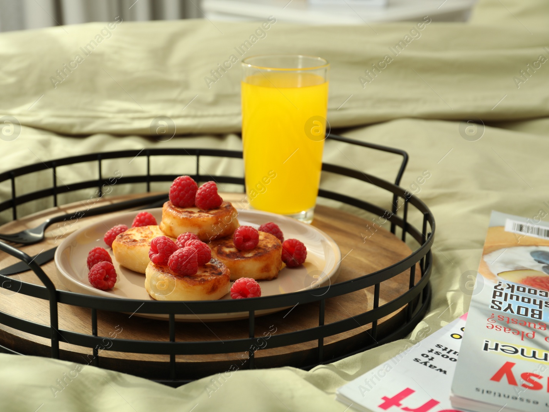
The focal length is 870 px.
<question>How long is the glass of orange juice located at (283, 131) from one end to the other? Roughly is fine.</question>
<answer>146 millimetres.</answer>
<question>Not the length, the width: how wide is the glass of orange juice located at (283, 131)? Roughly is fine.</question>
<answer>76 millimetres.</answer>
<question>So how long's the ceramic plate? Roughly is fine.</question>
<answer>218 millimetres.</answer>
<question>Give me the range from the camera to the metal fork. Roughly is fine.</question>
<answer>781 millimetres.</answer>
